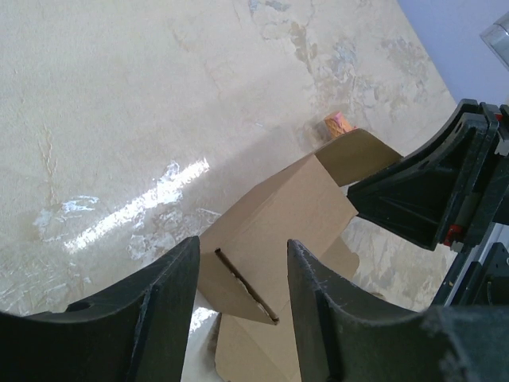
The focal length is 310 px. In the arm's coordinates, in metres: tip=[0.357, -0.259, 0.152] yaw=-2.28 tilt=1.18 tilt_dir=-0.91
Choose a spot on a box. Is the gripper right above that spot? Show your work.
Box: at (301, 204)
Where the gripper would land: (213, 252)
Offset right in the image ≈ 0.060 m
Offset up in the image ≈ 0.036 m
Image right, in the arm's axes = (cos(yaw), sin(yaw)) = (cos(-2.28), sin(-2.28)) = (-0.651, -0.759)
Image up, in the arm's axes = (-sin(yaw), cos(yaw)) = (0.759, -0.651)
Move = offset right * image right + offset up * image up = 0.060 * (-0.651, -0.759) + 0.036 * (0.759, -0.651) = (-0.012, -0.069) m
Target = tip + move = (0.357, -0.259) + (-0.012, -0.069) = (0.345, -0.328) m
Length of the move = sqrt((-0.012)^2 + (-0.069)^2) = 0.070 m
Lined up (within 0.02 m)? 0.070 >= 0.02, so no
